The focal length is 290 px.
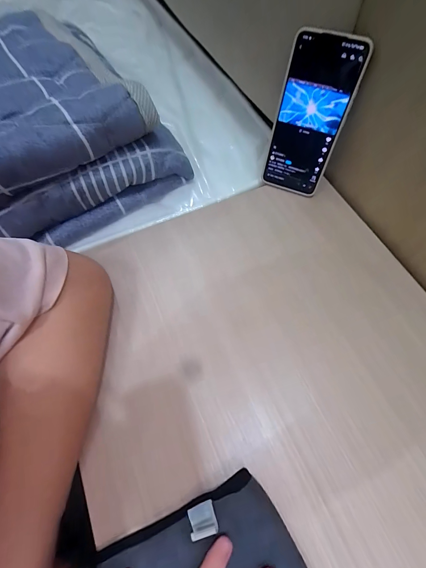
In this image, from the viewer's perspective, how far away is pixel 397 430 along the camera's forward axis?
0.265 metres

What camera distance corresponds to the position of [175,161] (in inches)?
14.73

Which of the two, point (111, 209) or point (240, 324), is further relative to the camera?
point (111, 209)

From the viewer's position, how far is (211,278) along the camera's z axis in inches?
12.95

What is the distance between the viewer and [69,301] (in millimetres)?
253

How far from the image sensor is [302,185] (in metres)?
0.380

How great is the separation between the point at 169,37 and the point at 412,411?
0.688 m

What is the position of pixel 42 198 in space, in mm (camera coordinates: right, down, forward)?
(-196, -98, 327)

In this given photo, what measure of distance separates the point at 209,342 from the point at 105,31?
599mm

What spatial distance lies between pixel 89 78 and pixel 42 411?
37.4 cm

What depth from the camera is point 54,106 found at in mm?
302

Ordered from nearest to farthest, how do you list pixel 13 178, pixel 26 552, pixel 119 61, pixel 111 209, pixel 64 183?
pixel 26 552 → pixel 13 178 → pixel 64 183 → pixel 111 209 → pixel 119 61

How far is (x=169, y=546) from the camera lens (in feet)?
0.728

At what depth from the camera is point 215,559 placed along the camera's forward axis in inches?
8.48

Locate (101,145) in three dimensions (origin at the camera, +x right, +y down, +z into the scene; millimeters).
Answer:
(-130, -161, 332)

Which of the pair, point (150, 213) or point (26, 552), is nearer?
point (26, 552)

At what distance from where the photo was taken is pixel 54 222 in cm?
35.7

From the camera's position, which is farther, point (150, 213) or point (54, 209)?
point (150, 213)

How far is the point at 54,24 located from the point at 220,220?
0.398 m

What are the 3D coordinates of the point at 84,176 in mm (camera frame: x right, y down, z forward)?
(-151, -127, 336)

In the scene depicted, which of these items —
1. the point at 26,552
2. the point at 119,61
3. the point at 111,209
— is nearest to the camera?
the point at 26,552

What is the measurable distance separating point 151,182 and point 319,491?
37.9 centimetres
